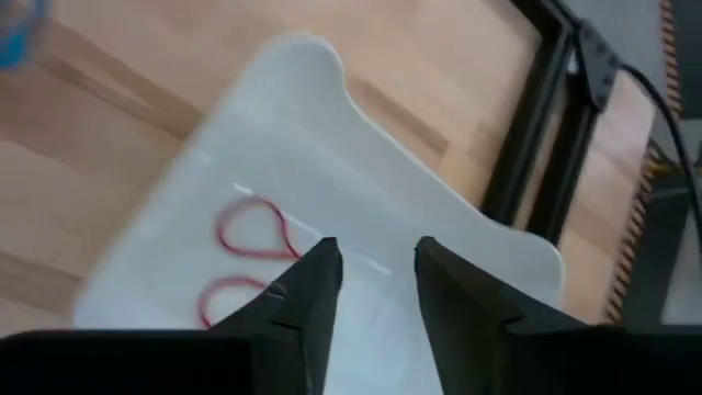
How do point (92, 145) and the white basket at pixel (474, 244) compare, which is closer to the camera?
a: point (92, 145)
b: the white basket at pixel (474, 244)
a
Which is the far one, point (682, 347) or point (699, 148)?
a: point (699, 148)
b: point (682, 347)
a
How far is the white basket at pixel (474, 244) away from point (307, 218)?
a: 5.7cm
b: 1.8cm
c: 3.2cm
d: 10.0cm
d
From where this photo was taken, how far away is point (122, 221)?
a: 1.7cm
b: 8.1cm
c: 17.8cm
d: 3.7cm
c
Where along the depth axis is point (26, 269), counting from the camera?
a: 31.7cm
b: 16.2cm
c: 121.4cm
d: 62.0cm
b
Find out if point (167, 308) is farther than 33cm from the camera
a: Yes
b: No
b
